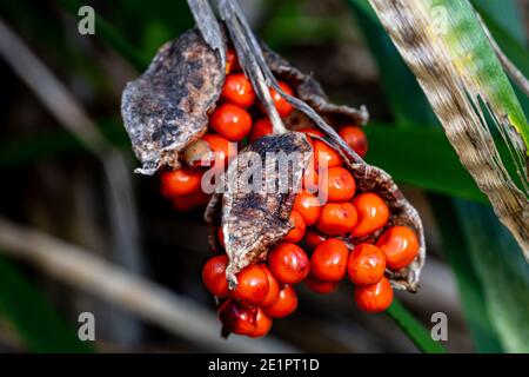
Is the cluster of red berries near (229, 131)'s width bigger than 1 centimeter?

Yes

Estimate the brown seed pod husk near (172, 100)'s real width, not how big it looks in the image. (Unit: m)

Approx. 0.019 meters

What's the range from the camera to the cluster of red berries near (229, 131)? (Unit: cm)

Approx. 23.9 centimeters

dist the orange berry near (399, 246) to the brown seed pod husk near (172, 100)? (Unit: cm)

Approx. 5.9 centimeters

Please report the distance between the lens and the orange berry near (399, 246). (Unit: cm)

Approx. 23.3 centimeters

